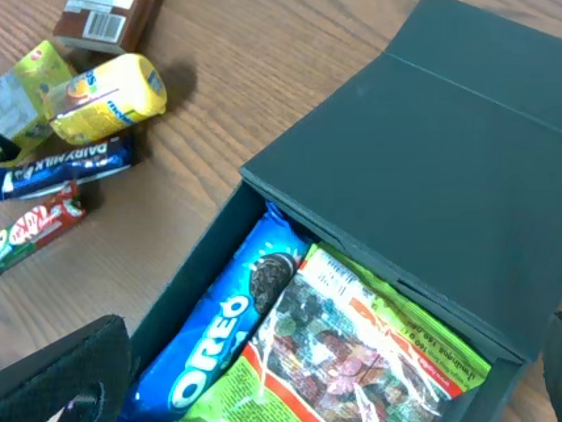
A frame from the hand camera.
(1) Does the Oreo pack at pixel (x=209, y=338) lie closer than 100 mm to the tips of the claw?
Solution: No
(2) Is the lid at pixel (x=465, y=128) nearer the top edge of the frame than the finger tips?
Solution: Yes.
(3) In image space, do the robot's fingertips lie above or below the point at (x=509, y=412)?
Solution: The robot's fingertips appear above the point at (x=509, y=412) in the picture.
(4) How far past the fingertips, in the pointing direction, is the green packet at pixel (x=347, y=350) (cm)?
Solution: Estimated 14.2 cm.
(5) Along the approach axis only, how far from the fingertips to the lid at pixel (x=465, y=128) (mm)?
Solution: Estimated 237 mm.
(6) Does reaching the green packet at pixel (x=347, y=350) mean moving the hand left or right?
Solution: Right, no doubt.
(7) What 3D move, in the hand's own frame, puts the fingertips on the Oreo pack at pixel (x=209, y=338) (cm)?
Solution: The hand-frame displacement from the fingertips to the Oreo pack at pixel (x=209, y=338) is 8.1 cm to the left, 13.7 cm down and 14.6 cm forward.
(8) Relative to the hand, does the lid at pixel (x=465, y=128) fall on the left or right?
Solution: The answer is right.
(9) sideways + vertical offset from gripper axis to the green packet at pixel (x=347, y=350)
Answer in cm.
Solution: Go 1.1 cm to the right and 14.2 cm down.
